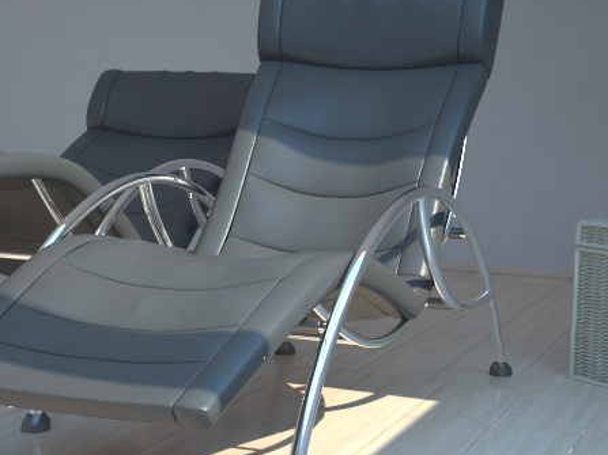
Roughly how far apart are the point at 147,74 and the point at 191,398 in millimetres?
2736

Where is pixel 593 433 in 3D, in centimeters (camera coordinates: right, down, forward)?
(78, 55, 316)

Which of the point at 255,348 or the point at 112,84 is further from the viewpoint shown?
the point at 112,84

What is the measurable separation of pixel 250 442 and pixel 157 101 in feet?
6.13

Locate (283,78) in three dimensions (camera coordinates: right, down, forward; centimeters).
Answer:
(-6, -45, 370)

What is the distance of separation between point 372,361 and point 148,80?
1.44 metres

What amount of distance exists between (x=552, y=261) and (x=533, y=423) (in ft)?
8.91

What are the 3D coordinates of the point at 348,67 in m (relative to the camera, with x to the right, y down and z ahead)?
(0.14, -0.48, 3.67)

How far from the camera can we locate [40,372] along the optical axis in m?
2.30

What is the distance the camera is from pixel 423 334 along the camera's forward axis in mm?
4468

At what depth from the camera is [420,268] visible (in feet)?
10.3

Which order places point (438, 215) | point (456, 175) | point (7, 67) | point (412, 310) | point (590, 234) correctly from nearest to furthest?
point (412, 310) < point (438, 215) < point (456, 175) < point (590, 234) < point (7, 67)

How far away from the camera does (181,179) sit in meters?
3.38

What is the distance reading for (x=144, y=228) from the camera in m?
4.04

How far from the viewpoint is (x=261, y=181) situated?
3490 millimetres

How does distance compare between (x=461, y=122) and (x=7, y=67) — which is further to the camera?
(x=7, y=67)

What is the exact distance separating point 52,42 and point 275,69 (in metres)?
3.46

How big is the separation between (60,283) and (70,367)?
315 millimetres

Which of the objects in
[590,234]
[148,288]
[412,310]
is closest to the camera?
[148,288]

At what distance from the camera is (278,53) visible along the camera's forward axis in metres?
3.73

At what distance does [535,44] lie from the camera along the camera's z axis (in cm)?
582

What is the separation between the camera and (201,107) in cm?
451
